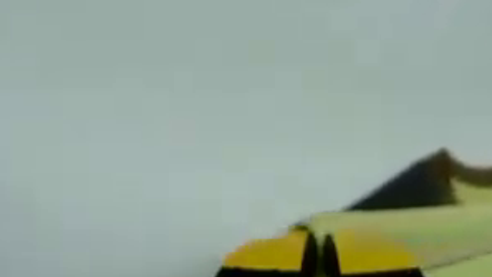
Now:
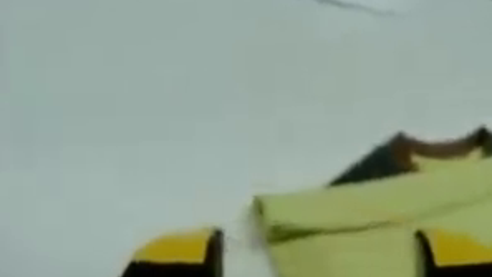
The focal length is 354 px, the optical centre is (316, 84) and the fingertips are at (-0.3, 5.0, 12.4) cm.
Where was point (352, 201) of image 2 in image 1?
[393, 225]
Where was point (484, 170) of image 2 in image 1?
out of view
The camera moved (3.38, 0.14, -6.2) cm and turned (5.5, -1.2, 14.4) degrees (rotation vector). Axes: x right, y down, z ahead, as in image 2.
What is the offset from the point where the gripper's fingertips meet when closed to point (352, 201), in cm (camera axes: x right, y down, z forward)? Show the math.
Same point in image 1: (393, 225)
Lens distortion: large, but it has little effect on this depth
Without the rotation = (393, 225) rotated by (-5.5, 1.2, -14.4) degrees = (443, 240)
Shift in x = 443 - 352 = 91 px
Pixels from centre = 443 - 316 = 127 px
Depth = (focal length * move right - pixels from centre * move ahead) / shift = (354 * 3.38 - 127 * (-6.2)) / 91 = (1196.52 - (-787.4)) / 91 = 1983.92 / 91 = 21.8 cm
Right of the camera: about 2.3 cm
Down from the camera: about 7.6 cm
Offset = (right, down, depth) - fingertips = (2.3, 7.6, 21.8) - (-0.3, 5.0, 12.4) = (2.6, 2.6, 9.4) cm
Is that point where the fingertips would close? no
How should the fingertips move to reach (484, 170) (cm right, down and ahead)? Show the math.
Same point in image 1: out of view, so can't triangulate
Depth by eye: about 30.0 cm
Right of the camera: about 15.9 cm
Down from the camera: about 8.1 cm
Offset = (right, down, depth) - fingertips = (15.9, 8.1, 30.0) - (-0.3, 5.0, 12.4) = (16.2, 3.1, 17.6) cm
Is that point where the fingertips would close? no
